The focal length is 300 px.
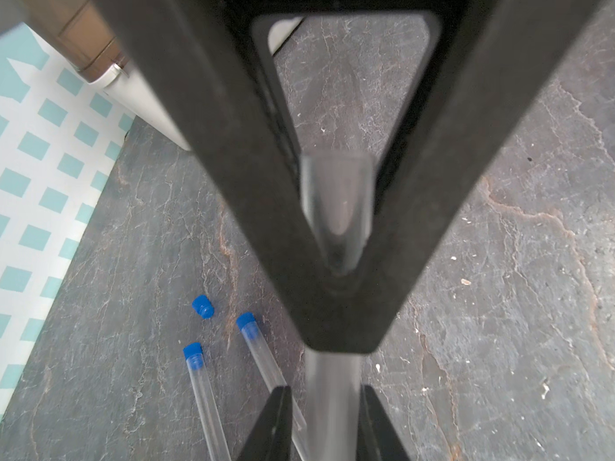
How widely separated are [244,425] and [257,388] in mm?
28

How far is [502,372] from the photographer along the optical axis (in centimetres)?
18.5

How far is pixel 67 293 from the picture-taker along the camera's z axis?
44.4 cm

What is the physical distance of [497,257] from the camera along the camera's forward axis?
0.695 feet

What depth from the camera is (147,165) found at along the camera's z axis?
1.586 ft

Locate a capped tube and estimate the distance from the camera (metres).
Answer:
(208, 415), 0.267 metres

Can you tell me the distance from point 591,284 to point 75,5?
1.550ft

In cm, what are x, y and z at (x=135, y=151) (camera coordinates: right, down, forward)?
(-28.7, -12.4, 51.6)

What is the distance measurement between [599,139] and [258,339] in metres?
0.311

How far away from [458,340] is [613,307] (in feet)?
0.299

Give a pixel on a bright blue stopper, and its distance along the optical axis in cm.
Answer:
(193, 350), 28.9 cm

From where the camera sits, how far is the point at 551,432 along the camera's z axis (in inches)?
6.47

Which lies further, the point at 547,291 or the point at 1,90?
the point at 1,90

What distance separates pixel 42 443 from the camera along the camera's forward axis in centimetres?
34.8

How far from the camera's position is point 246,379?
265mm

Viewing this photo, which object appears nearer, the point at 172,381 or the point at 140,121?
the point at 172,381

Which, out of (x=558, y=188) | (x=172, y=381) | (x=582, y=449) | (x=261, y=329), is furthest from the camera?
(x=172, y=381)

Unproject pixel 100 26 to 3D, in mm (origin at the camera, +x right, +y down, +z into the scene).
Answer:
(-203, -188, 306)

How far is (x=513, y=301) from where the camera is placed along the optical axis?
0.197m
